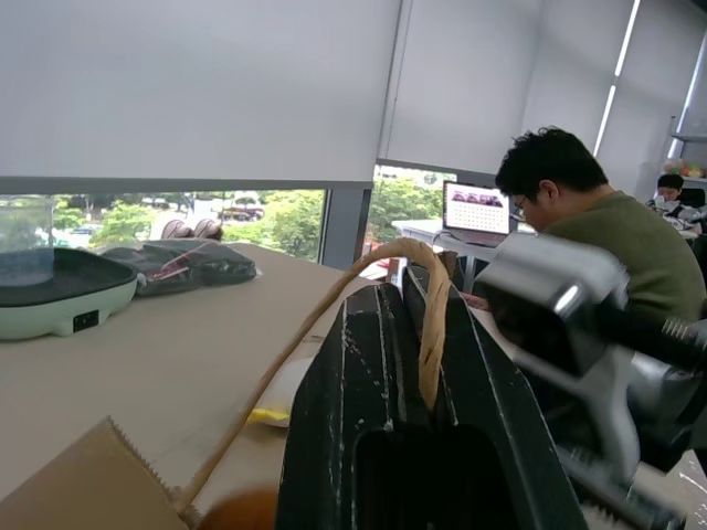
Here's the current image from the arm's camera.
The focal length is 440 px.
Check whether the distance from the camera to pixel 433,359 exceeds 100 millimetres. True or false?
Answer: False
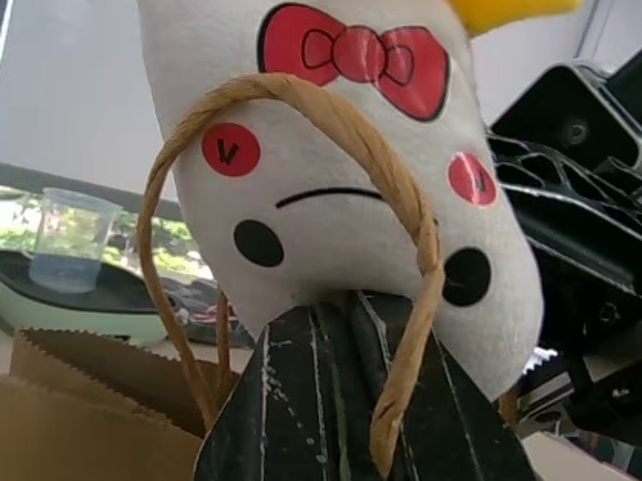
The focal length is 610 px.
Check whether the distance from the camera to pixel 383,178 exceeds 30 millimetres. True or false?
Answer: True
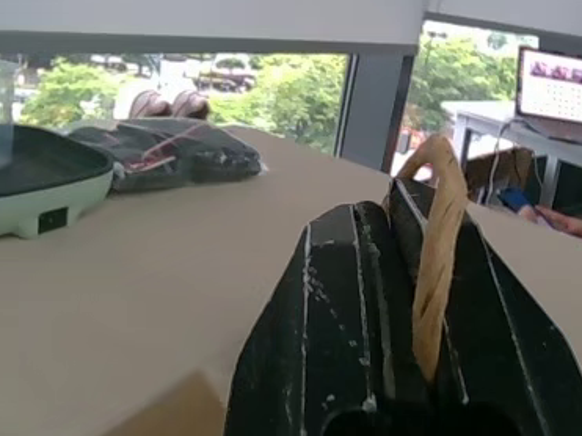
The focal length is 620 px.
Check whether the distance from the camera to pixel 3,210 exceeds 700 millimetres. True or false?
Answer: False
